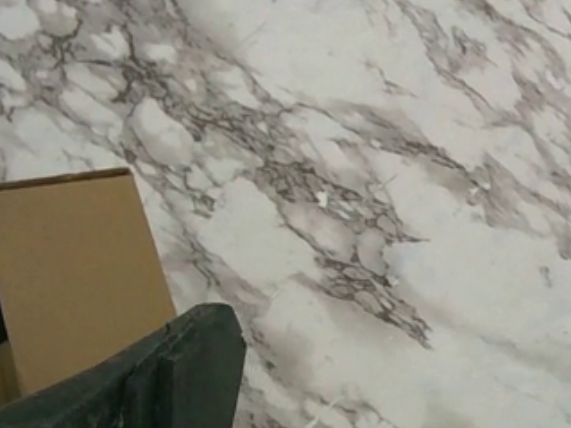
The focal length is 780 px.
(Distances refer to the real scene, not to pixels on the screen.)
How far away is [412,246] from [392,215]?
1.9 centimetres

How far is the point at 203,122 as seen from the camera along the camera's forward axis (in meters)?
0.407

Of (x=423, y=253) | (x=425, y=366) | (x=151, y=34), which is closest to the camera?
(x=425, y=366)

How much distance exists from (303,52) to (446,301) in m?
0.159

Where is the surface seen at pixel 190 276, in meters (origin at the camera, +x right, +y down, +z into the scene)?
(-0.041, 0.029, 0.370)

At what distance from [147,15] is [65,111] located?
7.2 cm

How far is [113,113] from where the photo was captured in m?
0.400

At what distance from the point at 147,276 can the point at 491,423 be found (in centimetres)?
18.8

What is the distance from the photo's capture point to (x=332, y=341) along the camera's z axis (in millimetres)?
368

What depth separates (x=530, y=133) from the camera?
0.446 metres

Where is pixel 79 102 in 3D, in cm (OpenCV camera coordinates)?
(-9.4, -5.3, 39.9)

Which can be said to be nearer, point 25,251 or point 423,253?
point 25,251

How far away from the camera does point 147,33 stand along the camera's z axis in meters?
0.424

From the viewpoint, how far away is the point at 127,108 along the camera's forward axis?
403 mm

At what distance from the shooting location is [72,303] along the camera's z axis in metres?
0.259

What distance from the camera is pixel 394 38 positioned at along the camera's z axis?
17.97 inches

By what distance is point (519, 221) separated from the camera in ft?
1.368

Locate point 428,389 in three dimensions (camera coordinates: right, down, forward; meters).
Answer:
(0.069, 0.084, 0.365)

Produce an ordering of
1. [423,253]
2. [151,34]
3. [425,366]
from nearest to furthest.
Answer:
[425,366] → [423,253] → [151,34]

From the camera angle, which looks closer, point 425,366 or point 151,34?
point 425,366

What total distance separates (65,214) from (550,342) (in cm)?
24.6

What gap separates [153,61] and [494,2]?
21.9 centimetres
